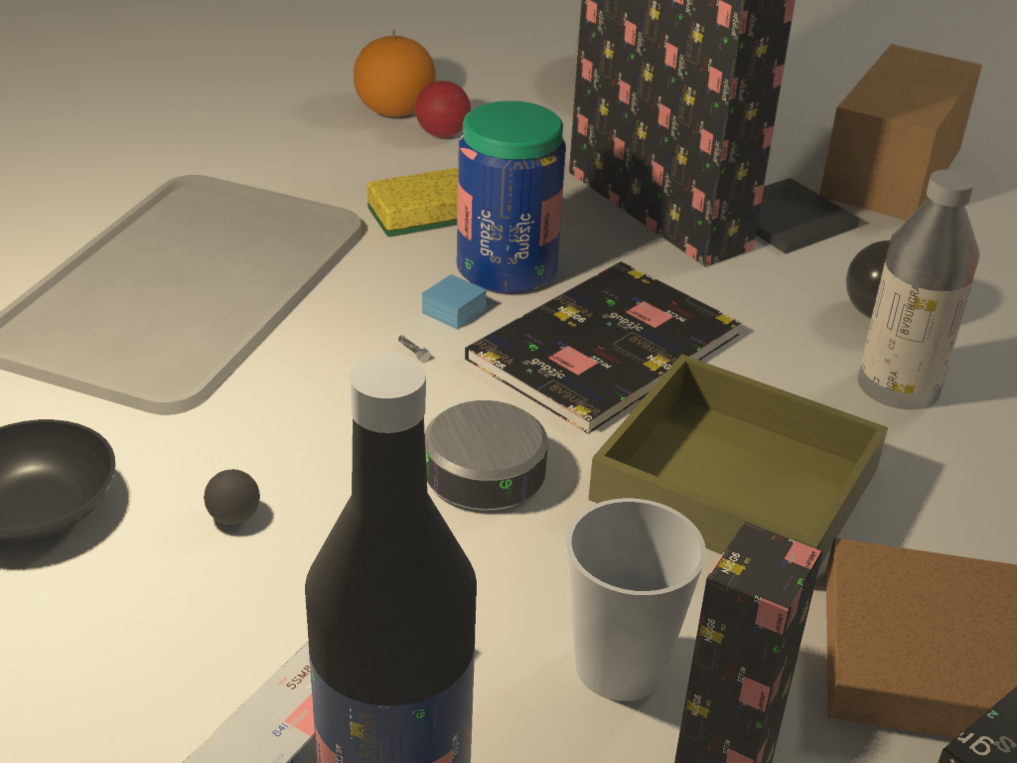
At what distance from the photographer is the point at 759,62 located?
1.087 m

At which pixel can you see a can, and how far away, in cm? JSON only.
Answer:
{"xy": [486, 455], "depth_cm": 91.4}

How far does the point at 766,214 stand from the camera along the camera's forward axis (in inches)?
49.02

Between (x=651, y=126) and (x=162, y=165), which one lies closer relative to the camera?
(x=651, y=126)

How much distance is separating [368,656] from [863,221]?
830 mm

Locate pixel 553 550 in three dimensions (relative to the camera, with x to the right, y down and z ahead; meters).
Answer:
(0.030, 0.111, 0.893)

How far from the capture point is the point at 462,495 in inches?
35.91

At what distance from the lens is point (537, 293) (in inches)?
44.93

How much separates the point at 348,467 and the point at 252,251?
0.298 metres

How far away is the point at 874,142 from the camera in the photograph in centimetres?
124.1

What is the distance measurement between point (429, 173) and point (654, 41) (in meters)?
0.240

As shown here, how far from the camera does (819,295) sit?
1.156 m

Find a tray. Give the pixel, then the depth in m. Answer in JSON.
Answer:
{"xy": [174, 293], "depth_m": 1.114}

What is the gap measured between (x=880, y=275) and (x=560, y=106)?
47.0 cm

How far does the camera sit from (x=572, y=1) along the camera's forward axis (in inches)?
65.86

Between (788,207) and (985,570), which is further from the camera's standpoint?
(788,207)

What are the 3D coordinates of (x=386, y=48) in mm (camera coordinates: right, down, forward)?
(-120, -330, 1351)

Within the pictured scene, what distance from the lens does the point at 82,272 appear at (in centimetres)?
113.4
